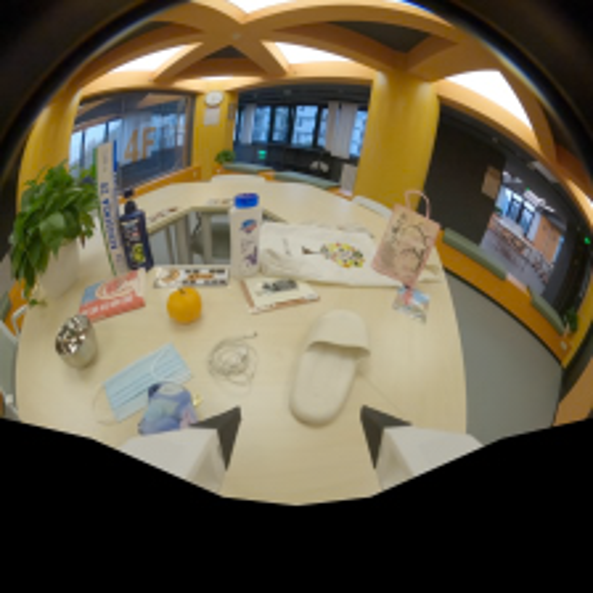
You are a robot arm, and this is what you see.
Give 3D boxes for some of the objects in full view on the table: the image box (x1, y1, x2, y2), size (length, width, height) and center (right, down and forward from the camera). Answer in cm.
- beige slipper: [289, 310, 371, 424]; [22.0, 10.2, 5.2]; [5.7, 10.7, 37.3] cm

